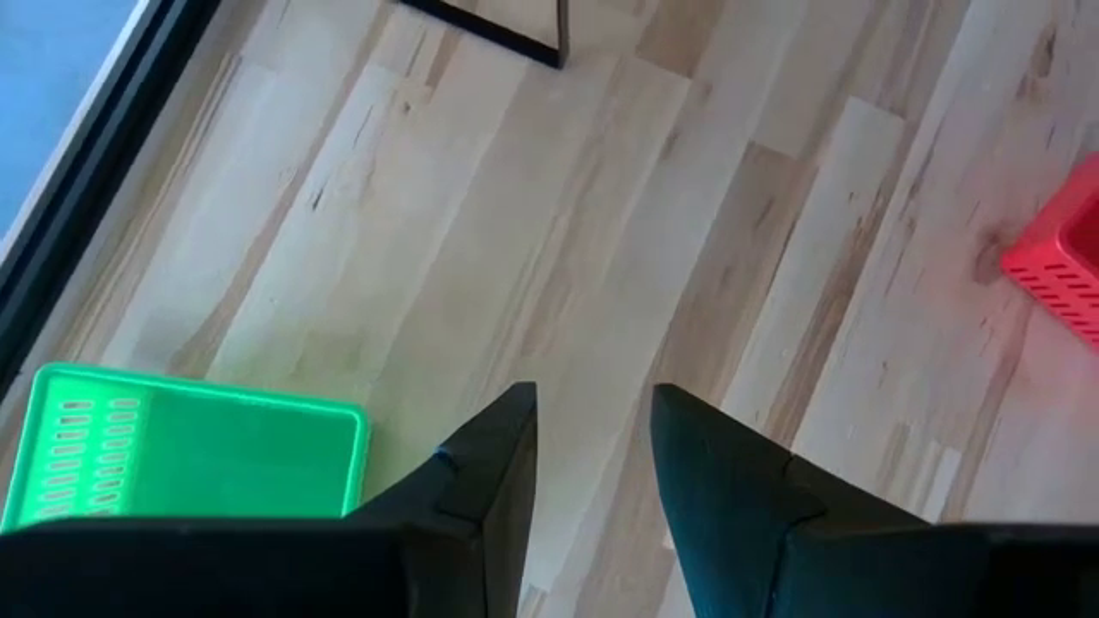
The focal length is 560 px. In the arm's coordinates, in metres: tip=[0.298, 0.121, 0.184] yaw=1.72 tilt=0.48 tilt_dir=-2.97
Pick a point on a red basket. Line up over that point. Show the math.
Red basket: at (1051, 263)
Going straight down, the gripper lands at: (577, 396)
Gap right in the image: about 0.234 m
Gap up in the image: about 0.065 m
Image right, in the arm's axes = (cos(yaw), sin(yaw)) = (cos(1.72), sin(1.72)) = (-0.149, 0.989)
Image up, in the arm's axes = (-sin(yaw), cos(yaw)) = (-0.989, -0.149)
Move = gap right * image right + gap up * image up = 0.234 * (-0.149, 0.989) + 0.065 * (-0.989, -0.149) = (-0.099, 0.222) m
Target = tip + move = (0.298, 0.121) + (-0.099, 0.222) = (0.199, 0.343) m
Length of the move = sqrt((-0.099)^2 + 0.222^2) = 0.243 m
Lined up before the move (within 0.02 m)? 0.243 >= 0.02, so no
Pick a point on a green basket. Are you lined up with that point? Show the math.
Green basket: at (143, 445)
Going straight down, the gripper lands at: (577, 396)
Gap right in the image: about -0.238 m
Gap up in the image: about -0.028 m
Image right, in the arm's axes = (cos(yaw), sin(yaw)) = (cos(1.72), sin(1.72)) = (-0.149, 0.989)
Image up, in the arm's axes = (-sin(yaw), cos(yaw)) = (-0.989, -0.149)
Move = gap right * image right + gap up * image up = -0.238 * (-0.149, 0.989) + (-0.028) * (-0.989, -0.149) = (0.063, -0.231) m
Target = tip + move = (0.298, 0.121) + (0.063, -0.231) = (0.361, -0.110) m
Length of the move = sqrt(0.063^2 + (-0.231)^2) = 0.239 m
Lined up (within 0.02 m)? 0.239 >= 0.02, so no
